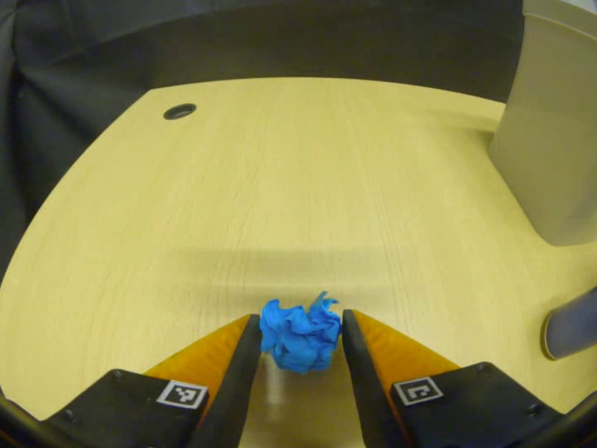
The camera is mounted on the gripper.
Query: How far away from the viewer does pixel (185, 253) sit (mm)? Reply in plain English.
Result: About 216 millimeters.
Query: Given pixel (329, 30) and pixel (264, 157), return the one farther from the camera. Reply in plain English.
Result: Probably pixel (329, 30).
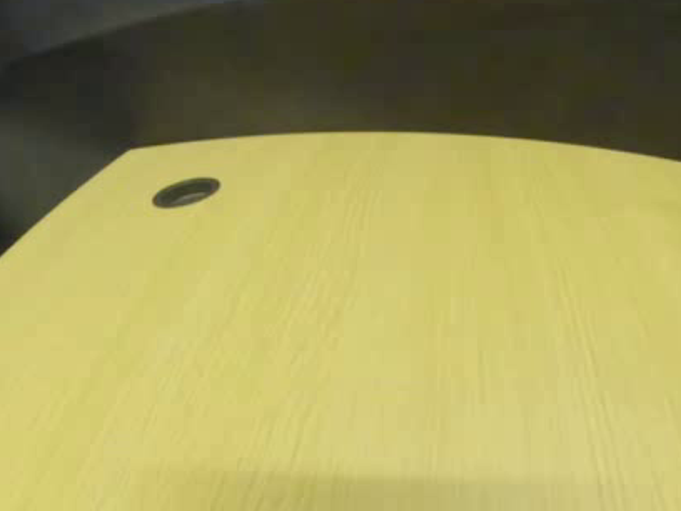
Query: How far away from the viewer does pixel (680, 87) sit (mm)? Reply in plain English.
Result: About 385 millimeters.
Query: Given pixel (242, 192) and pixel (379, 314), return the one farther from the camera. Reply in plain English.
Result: Probably pixel (242, 192).
